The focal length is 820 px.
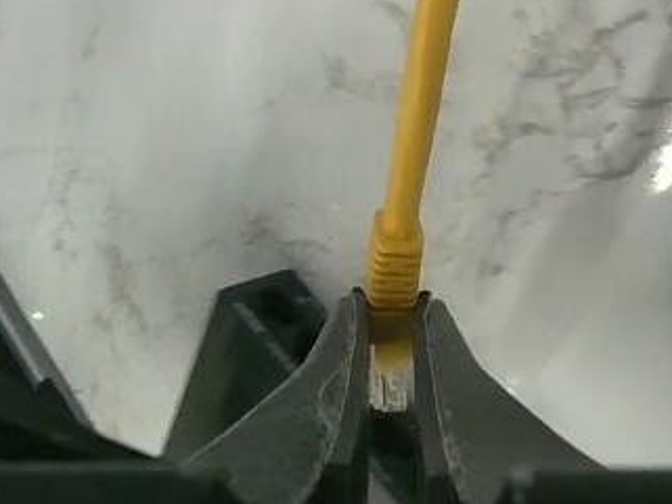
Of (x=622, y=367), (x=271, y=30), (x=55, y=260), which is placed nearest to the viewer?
(x=622, y=367)

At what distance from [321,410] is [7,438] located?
0.456 feet

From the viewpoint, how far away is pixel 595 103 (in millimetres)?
157

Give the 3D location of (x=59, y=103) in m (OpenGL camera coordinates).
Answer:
(-0.104, 0.056, -0.314)

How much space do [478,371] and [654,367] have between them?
0.07 m

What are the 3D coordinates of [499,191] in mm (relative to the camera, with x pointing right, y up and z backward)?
(36, 13, -178)

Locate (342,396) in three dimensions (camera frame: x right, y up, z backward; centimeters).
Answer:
(0.1, -1.7, -9.8)

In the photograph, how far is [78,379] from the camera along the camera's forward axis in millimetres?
352

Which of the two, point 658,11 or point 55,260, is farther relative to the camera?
point 55,260

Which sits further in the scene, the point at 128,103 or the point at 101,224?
the point at 101,224

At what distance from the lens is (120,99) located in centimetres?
28.3

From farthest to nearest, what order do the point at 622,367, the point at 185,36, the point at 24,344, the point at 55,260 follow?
the point at 24,344 → the point at 55,260 → the point at 185,36 → the point at 622,367

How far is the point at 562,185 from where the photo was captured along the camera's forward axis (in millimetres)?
166

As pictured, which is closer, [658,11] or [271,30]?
[658,11]

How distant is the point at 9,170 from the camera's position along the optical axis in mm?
359

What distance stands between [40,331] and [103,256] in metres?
0.08

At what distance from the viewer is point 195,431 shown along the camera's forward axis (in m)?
0.24

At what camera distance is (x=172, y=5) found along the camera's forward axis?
250 mm

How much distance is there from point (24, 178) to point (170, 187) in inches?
4.32

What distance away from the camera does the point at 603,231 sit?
0.16 meters

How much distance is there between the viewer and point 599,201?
16.1 centimetres

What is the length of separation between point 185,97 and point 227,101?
2.2 centimetres

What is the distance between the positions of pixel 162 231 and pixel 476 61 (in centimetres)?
14.2
